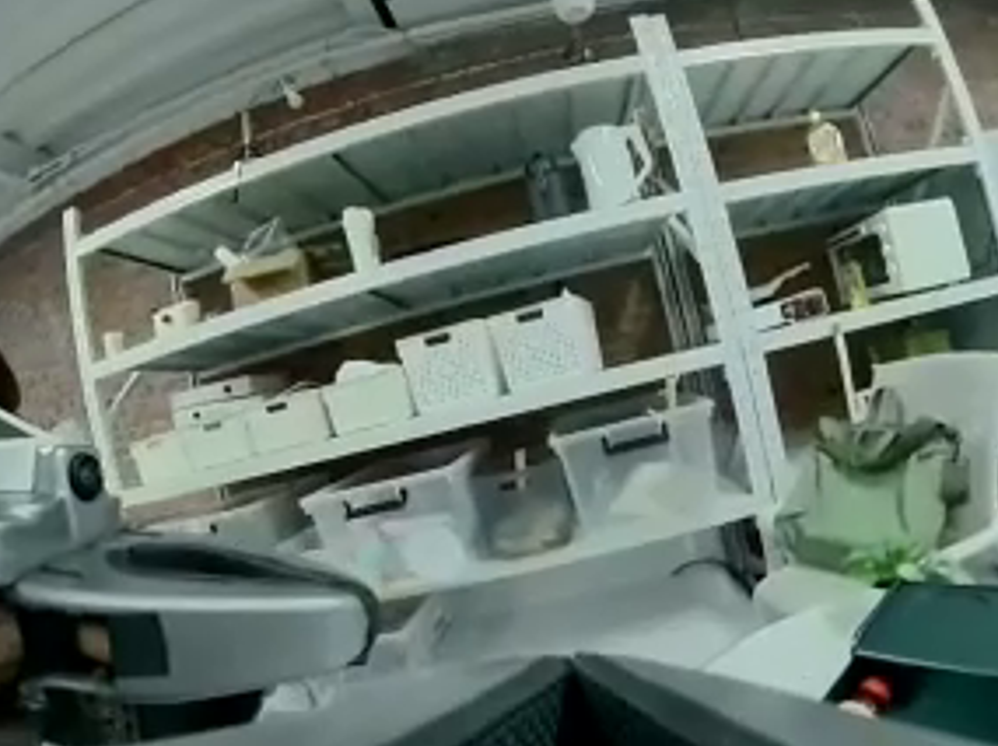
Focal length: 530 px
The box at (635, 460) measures 0.37 m across.
